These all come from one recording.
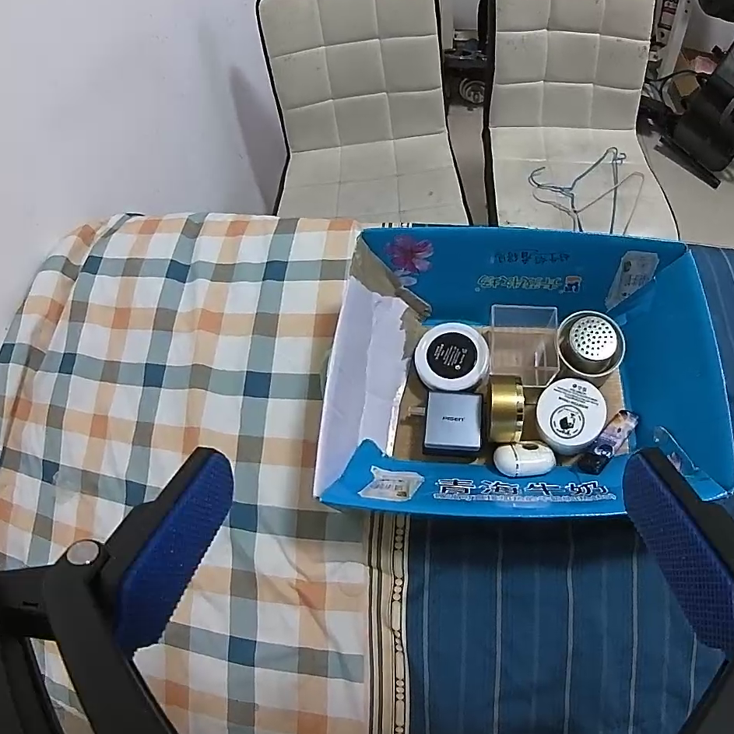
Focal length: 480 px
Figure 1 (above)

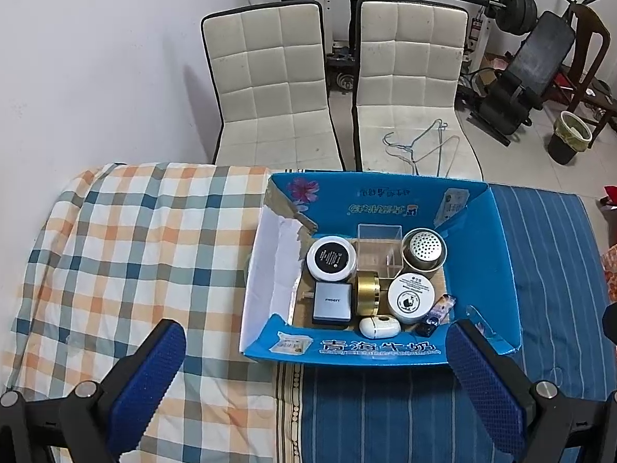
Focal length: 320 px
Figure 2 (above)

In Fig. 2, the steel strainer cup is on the right.
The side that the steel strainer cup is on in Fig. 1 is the right.
